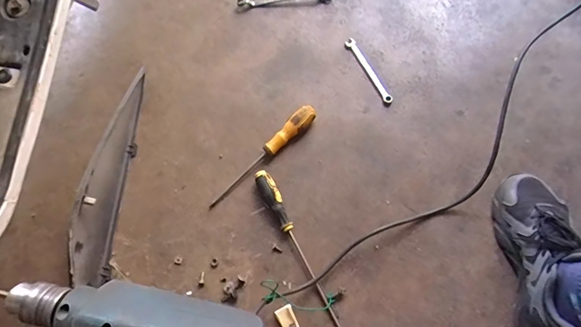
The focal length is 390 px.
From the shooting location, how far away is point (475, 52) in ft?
2.54

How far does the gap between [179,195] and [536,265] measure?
575mm

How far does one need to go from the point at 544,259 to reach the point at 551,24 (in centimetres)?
50.6

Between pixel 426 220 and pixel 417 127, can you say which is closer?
pixel 426 220

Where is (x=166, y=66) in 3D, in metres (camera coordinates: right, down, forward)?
(-0.247, -0.194, 0.784)

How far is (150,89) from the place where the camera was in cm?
76.3

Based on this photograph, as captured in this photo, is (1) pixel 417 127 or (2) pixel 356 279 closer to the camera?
(2) pixel 356 279

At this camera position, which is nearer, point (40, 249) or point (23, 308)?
point (23, 308)

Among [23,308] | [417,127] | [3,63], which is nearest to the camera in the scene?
[23,308]

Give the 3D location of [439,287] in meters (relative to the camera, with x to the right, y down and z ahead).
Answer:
(0.239, 0.199, 0.614)

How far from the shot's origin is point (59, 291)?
12.64 inches

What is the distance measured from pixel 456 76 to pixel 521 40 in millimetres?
141

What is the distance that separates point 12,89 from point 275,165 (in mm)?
393

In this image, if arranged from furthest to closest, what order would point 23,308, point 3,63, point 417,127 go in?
1. point 417,127
2. point 3,63
3. point 23,308

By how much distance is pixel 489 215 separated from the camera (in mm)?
652

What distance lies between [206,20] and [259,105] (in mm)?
233

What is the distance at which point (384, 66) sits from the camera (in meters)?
0.77

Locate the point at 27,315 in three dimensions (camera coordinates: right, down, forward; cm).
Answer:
(-20.8, 12.1, 31.2)

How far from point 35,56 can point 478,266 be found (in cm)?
67.7

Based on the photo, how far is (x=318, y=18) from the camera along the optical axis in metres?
0.81

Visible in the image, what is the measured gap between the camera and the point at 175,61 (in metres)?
0.79

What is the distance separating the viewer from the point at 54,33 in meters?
0.44

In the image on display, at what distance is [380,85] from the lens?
0.75m
